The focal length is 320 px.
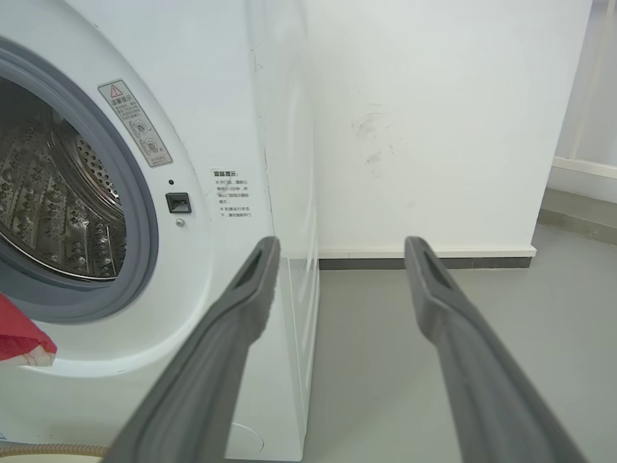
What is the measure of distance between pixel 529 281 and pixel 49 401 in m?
1.17

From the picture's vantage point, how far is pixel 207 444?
2.35 inches

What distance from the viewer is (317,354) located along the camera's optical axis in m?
0.77

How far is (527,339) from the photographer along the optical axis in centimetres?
73.1

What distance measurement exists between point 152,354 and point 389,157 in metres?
0.73

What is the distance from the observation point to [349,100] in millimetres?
841

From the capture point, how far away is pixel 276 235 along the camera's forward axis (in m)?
0.34

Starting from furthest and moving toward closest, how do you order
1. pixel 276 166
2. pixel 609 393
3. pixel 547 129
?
pixel 547 129 → pixel 609 393 → pixel 276 166

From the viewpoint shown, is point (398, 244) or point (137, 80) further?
point (398, 244)

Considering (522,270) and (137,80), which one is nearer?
(137,80)

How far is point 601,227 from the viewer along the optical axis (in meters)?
1.07

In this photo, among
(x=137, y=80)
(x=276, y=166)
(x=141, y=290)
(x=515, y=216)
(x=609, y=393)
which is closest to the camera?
(x=137, y=80)

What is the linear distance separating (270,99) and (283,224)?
5.32 inches

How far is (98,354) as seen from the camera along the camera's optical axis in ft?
1.54

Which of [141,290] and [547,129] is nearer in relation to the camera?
[141,290]

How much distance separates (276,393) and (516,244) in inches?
35.20

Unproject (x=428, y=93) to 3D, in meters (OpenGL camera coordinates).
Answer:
(0.317, 0.366, -0.805)

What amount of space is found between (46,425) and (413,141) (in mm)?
983

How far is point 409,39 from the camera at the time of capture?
0.76m

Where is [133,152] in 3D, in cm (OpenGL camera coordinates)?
(-17.2, 7.9, -32.5)

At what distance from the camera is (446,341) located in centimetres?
7.7

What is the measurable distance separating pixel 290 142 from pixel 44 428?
62.9cm

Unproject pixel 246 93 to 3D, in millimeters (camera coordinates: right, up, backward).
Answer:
(-52, 116, -270)
